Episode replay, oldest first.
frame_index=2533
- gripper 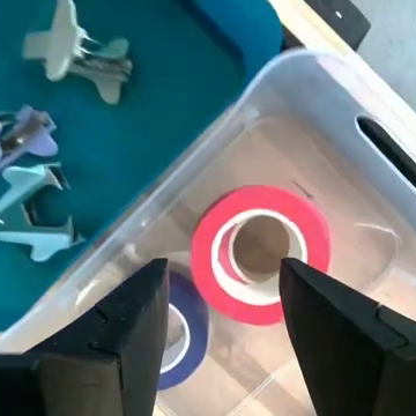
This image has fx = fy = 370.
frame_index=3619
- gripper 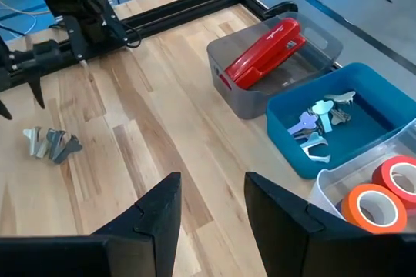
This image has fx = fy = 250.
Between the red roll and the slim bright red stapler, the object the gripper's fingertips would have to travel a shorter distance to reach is the red roll.
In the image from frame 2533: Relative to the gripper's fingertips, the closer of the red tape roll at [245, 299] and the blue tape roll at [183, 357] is the red tape roll.
